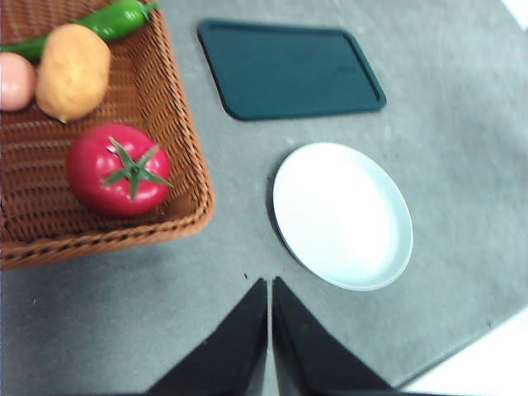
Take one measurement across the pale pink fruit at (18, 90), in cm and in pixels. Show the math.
Physical size ≈ 4.8 cm
Opposite edges: (18, 55), (18, 110)
Apparent size = 110 - 55 = 55 px
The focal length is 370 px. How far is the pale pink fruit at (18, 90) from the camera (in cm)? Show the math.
Distance from the camera = focal length · physical size / apparent size = 370 · 4.8 / 55 = 32.3 cm
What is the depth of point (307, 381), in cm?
6.9
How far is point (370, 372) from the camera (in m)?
0.073
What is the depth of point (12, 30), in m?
0.382
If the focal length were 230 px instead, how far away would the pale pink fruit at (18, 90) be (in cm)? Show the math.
Distance from the camera = focal length · physical size / apparent size = 230 · 4.8 / 55 = 20.1 cm
